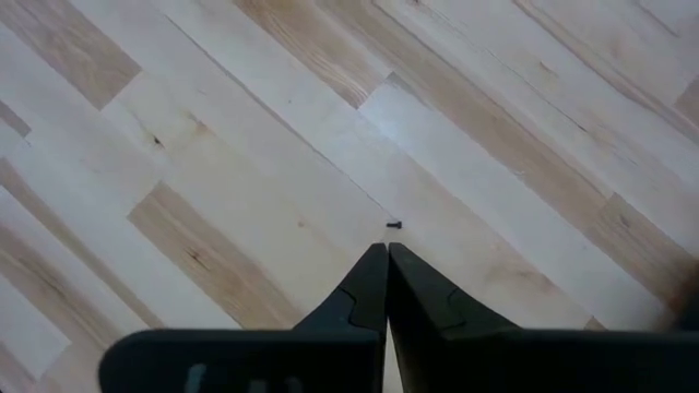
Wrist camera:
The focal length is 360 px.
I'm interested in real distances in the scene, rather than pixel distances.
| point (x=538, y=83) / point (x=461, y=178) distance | 10.2 centimeters |
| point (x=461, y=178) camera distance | 27.0 centimeters |
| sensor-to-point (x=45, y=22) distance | 27.6 centimeters |
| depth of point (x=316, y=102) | 27.4 centimeters |
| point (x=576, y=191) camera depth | 27.0 centimeters |
